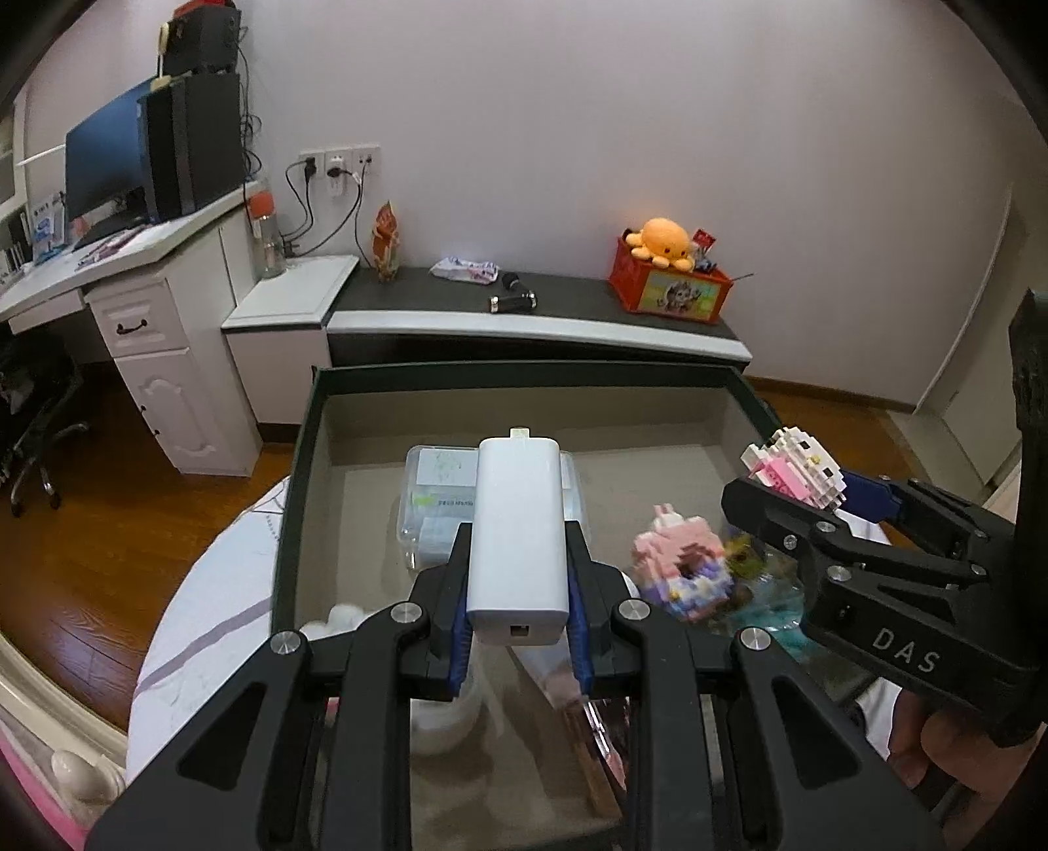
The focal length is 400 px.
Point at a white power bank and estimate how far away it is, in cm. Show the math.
Position in the image: (518, 531)
Opposite edges: (472, 537), (565, 537)
Span in the image = 565 - 472 = 93 px
Actual span: about 2.2 cm
Distance = focal length * actual span / span in the image = 400 * 2.2 / 93 = 9.5 cm
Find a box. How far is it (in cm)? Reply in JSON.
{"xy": [524, 378], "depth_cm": 23.7}
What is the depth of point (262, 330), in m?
0.827
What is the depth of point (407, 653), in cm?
6.8
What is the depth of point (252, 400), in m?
0.982
